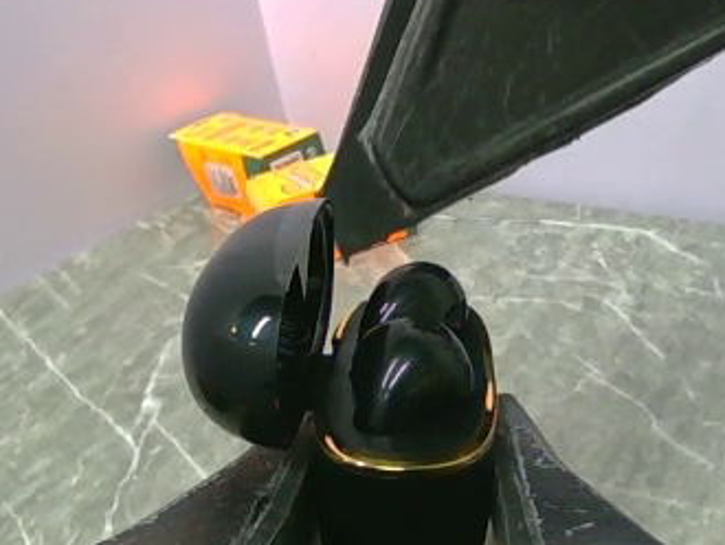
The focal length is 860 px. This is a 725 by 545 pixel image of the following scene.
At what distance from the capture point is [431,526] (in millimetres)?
105

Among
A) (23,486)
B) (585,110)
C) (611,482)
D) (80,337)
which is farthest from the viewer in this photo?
(80,337)

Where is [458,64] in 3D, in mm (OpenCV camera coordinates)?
(15, -31, 130)

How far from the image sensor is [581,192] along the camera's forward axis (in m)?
0.79

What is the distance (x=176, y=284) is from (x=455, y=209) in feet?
0.83

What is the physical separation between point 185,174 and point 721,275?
1.841 feet

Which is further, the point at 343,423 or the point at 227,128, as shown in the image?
the point at 227,128

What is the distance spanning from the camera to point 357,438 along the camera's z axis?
0.340ft

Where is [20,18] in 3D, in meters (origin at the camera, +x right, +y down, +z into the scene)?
(-0.288, -0.215, 0.771)

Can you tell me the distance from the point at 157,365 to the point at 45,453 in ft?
0.33

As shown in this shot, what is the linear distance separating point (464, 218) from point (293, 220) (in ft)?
2.14

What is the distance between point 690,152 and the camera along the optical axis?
704mm

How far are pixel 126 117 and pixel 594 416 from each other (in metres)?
0.57

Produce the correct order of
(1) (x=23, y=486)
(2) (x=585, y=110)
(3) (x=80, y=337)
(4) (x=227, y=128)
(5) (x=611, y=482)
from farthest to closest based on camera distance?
(4) (x=227, y=128), (3) (x=80, y=337), (1) (x=23, y=486), (5) (x=611, y=482), (2) (x=585, y=110)

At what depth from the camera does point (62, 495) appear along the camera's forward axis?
528mm

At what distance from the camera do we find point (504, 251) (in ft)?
2.28

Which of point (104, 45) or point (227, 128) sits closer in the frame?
point (104, 45)

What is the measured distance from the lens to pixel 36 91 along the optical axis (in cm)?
79.4

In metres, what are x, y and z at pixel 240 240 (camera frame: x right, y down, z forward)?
(-0.015, -0.004, 0.113)

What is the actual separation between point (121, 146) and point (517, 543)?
83.7cm

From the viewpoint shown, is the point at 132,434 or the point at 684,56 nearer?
the point at 684,56

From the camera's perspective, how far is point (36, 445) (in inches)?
22.85

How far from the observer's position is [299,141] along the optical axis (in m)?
0.81
